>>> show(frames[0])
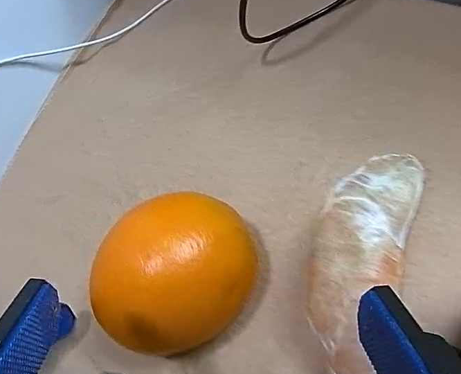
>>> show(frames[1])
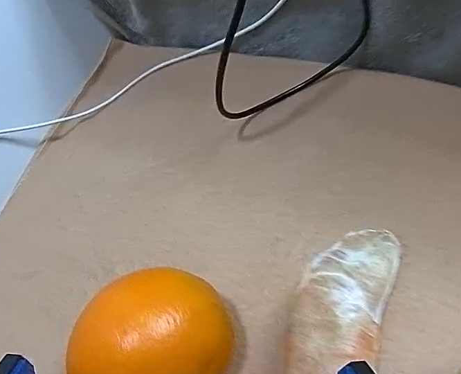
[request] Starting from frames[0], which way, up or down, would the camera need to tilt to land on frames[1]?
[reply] up
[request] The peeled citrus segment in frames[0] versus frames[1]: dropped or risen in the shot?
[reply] risen
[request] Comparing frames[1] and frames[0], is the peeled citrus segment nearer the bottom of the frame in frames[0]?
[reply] no
